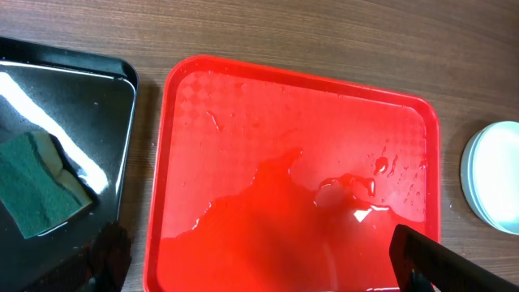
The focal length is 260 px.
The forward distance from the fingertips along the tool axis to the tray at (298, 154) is 23.9 cm.
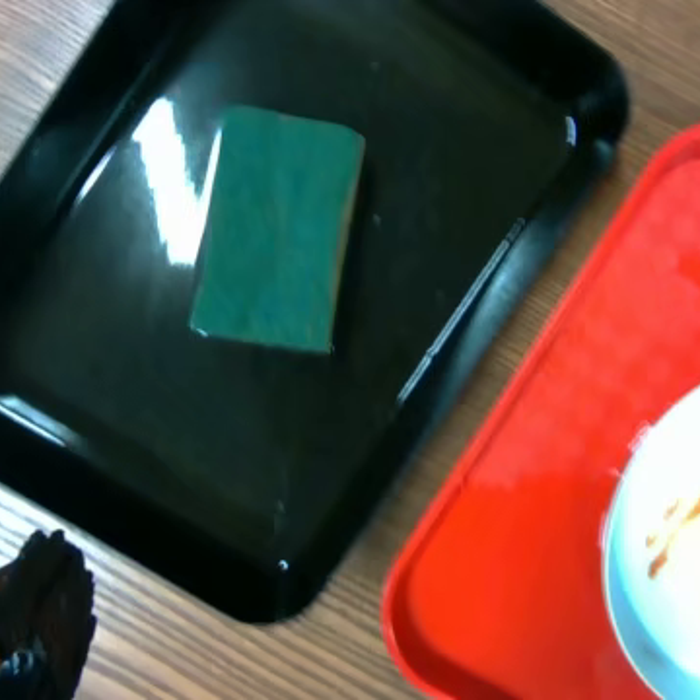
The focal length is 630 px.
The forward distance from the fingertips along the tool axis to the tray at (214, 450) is 16.3 cm.
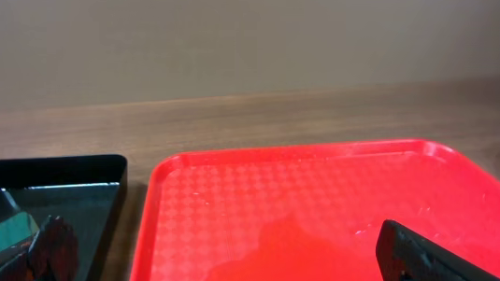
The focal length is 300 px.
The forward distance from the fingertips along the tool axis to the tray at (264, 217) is 18.1 cm.
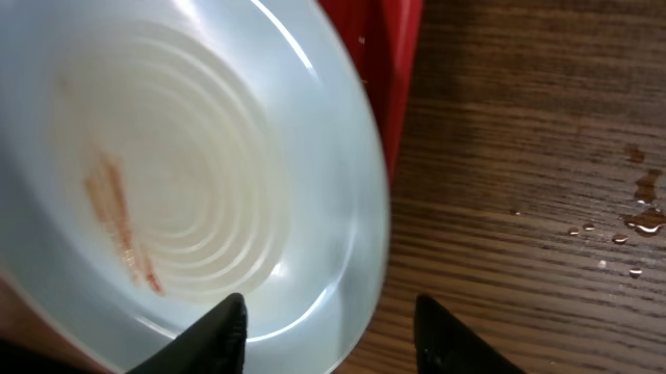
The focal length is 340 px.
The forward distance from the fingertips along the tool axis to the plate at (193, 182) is 5.1 cm.
